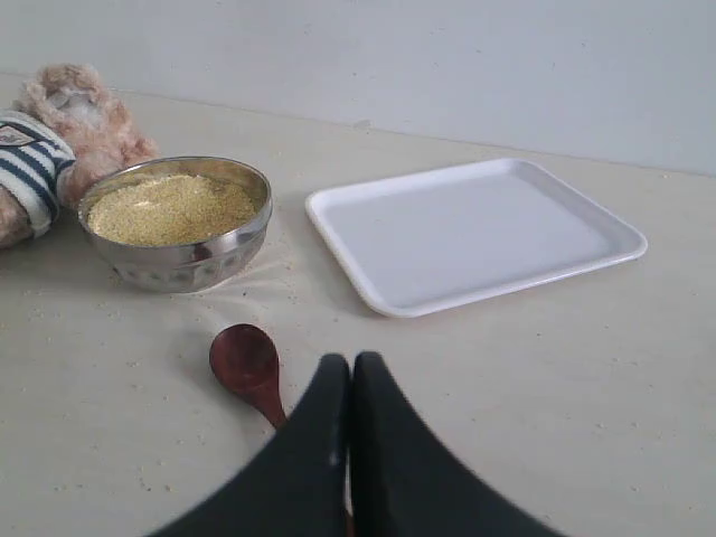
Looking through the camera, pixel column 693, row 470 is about 30.6 cm away.
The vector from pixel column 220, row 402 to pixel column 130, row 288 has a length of 14.2 cm.
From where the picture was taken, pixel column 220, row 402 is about 33.9 cm away.
